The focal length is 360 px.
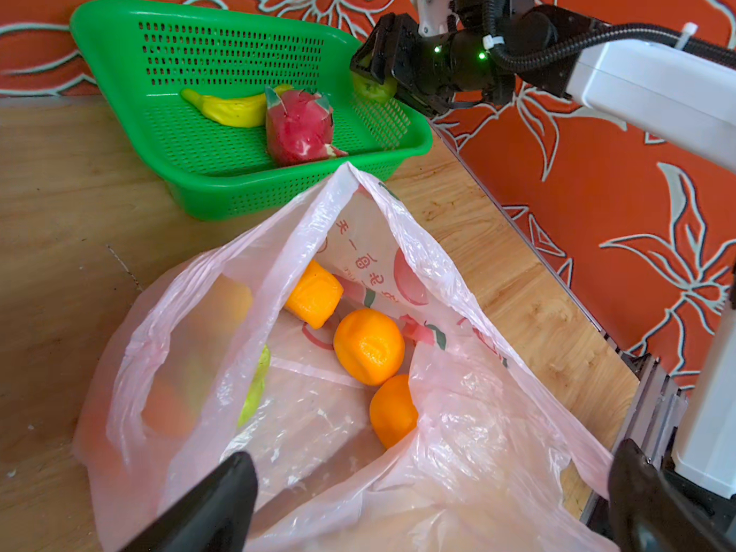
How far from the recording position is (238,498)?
9.7 centimetres

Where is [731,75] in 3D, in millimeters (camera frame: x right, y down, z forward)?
(254, -132, 208)

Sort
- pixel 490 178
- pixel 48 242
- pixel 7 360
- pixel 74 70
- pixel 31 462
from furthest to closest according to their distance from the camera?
pixel 490 178 → pixel 74 70 → pixel 48 242 → pixel 7 360 → pixel 31 462

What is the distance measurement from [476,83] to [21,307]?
1.452 feet

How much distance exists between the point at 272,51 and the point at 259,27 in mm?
36

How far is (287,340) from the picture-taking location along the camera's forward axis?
0.41m

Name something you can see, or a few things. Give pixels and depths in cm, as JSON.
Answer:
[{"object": "yellow-green fruit", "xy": [375, 87], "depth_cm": 44.2}]

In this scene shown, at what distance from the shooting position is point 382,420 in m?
0.36

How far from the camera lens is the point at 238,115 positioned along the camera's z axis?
51.4 centimetres

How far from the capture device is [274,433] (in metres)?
0.36

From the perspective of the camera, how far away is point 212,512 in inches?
3.39

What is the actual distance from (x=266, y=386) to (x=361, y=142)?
15.83 inches

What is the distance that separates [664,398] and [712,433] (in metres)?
0.35

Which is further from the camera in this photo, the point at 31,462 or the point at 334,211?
the point at 31,462

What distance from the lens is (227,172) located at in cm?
48.8

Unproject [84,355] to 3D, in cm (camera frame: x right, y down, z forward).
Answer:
(-23.0, 6.1, 34.8)

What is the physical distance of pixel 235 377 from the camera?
0.21m

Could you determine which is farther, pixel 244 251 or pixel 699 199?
pixel 699 199
